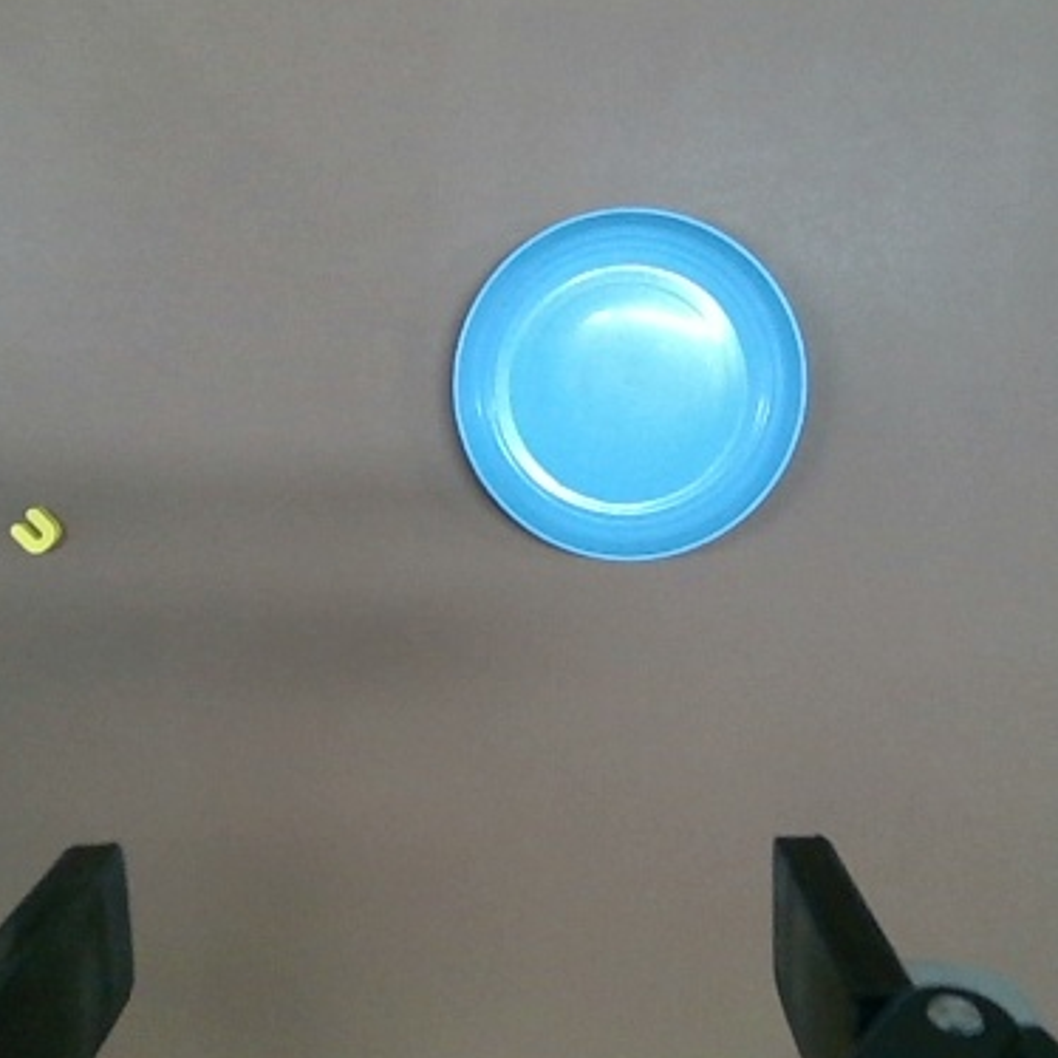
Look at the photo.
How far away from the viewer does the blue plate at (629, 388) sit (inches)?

24.8 in.

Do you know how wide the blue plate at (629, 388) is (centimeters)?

19.5 cm.

